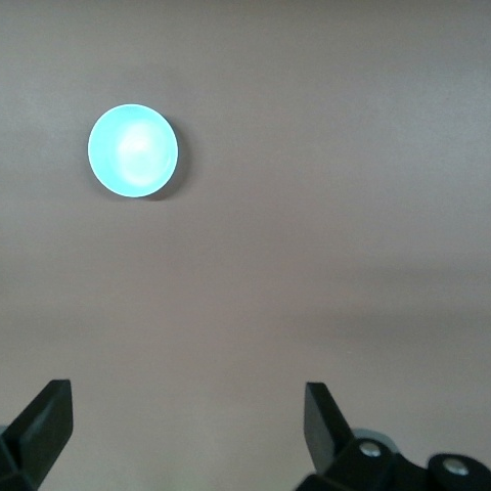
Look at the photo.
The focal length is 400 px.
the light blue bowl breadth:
11.9 cm
